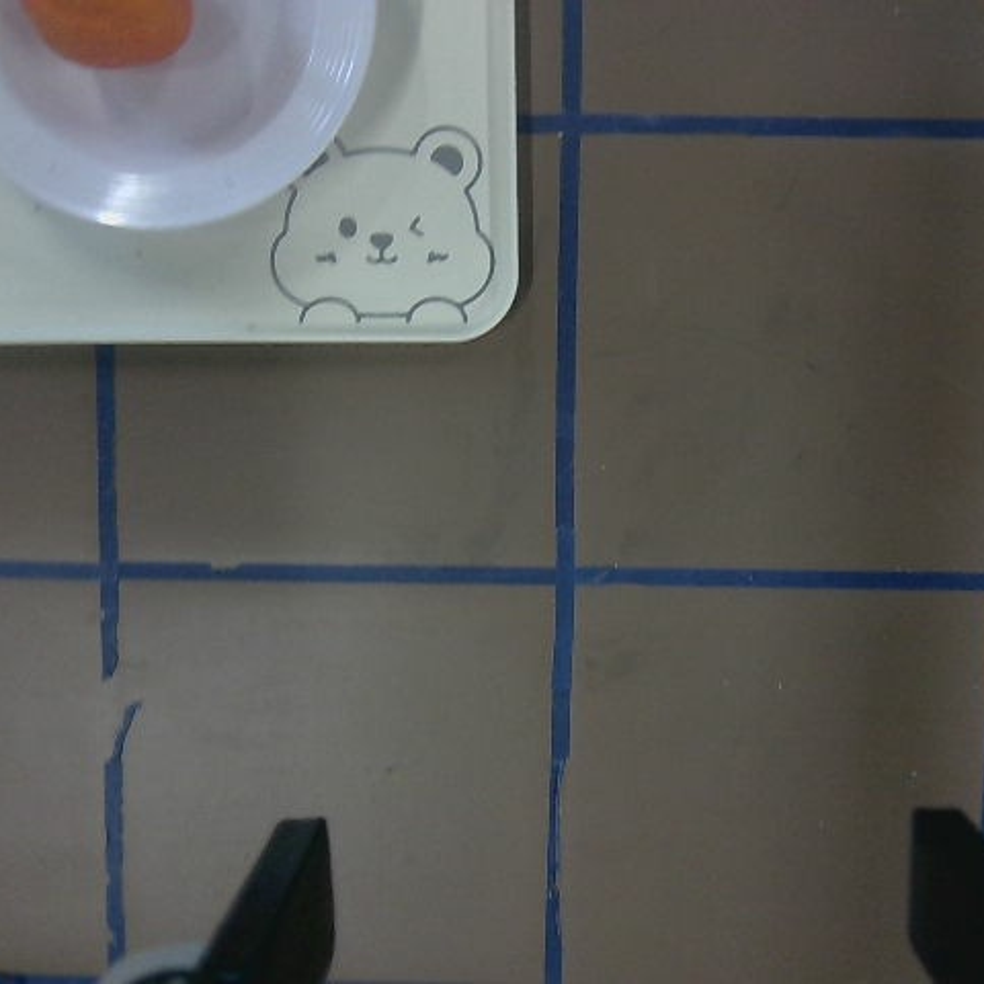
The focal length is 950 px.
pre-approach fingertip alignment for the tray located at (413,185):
Left 8cm, up 18cm.
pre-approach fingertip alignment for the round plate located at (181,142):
Left 20cm, up 20cm.
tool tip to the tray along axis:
35cm.
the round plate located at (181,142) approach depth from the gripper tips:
35cm.
